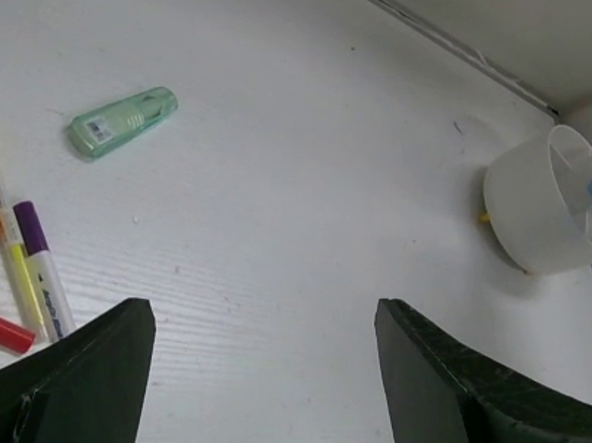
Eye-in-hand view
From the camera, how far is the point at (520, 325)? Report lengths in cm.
Roughly 60.8cm.
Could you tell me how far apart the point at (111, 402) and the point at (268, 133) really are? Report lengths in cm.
Around 37.1cm, point to point.
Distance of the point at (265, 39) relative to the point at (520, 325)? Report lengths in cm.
Close to 39.0cm.
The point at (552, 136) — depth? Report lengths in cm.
The camera is 59.9cm from the point at (552, 136).
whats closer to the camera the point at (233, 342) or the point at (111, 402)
Should be the point at (111, 402).
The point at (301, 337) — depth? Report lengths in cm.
That's 41.3cm.
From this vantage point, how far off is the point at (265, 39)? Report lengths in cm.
It's about 50.9cm away.
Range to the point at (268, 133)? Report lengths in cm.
Roughly 46.9cm from the viewpoint.
